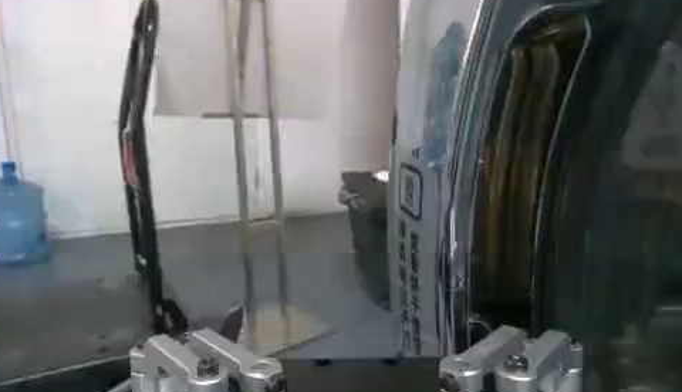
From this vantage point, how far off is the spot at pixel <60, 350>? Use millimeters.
About 938 millimeters.
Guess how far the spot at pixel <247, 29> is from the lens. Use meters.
Estimated at 1.221 meters.
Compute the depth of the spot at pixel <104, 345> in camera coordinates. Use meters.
Its depth is about 0.962 meters.
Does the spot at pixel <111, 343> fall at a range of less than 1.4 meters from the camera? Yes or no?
yes
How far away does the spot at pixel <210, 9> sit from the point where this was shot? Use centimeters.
I'd say 116.0 centimeters.
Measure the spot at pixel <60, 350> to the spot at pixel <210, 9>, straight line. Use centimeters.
My estimate is 84.9 centimeters.
